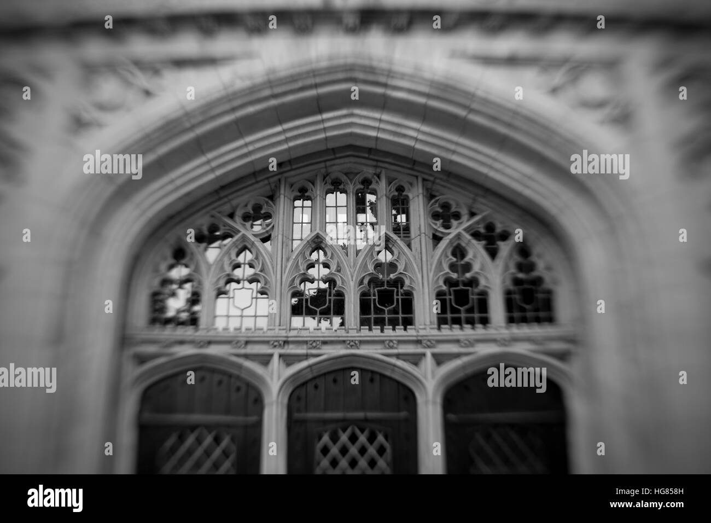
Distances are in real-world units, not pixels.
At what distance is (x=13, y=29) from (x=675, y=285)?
6.42 m

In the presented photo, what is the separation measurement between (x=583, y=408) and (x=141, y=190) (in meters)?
4.92

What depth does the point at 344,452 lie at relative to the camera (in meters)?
5.00

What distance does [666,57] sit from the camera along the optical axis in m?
4.53

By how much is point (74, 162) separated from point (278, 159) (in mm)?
1962

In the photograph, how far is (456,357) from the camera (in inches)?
201

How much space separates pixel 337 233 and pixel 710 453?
3.92 m

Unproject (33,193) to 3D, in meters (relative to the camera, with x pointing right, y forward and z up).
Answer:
(-2.93, 4.47, 0.62)

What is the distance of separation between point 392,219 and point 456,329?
56.1 inches

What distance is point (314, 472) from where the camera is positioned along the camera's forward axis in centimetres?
492

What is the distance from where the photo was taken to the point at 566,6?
4.73m

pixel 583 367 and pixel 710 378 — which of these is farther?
pixel 583 367

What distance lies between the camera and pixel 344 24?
4.94 metres

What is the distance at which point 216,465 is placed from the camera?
194 inches

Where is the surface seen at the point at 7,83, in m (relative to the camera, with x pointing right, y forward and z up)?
(-3.28, 4.65, 1.68)

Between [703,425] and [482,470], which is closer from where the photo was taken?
[703,425]

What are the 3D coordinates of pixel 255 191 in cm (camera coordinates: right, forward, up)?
(-115, 565, 80)

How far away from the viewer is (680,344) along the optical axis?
408 cm

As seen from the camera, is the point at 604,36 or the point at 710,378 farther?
the point at 604,36

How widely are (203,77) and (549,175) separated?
3.64 meters

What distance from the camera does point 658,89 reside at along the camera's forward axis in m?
4.51
